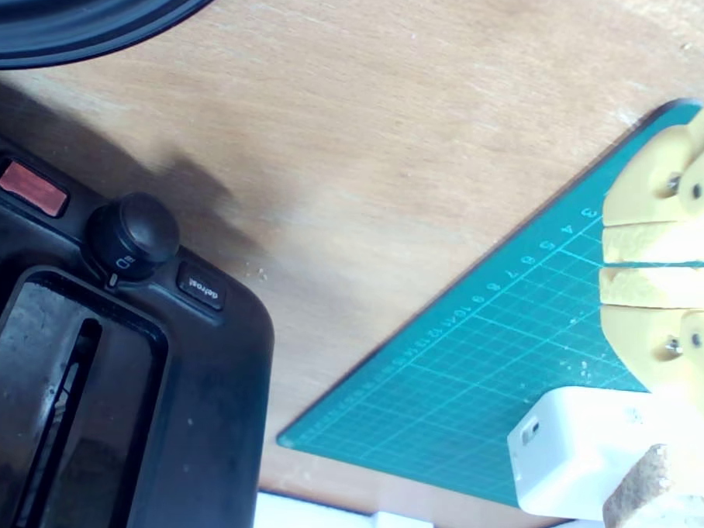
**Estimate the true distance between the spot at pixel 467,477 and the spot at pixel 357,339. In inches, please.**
roughly 10.3 in

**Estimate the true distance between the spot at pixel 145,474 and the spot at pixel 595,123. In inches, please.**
roughly 9.6 in

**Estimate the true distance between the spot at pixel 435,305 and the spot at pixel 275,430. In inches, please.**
roughly 9.4 in

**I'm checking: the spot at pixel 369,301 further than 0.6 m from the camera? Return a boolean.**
false

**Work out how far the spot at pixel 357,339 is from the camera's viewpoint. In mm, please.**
roughly 409 mm

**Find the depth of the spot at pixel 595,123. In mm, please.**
roughly 272 mm

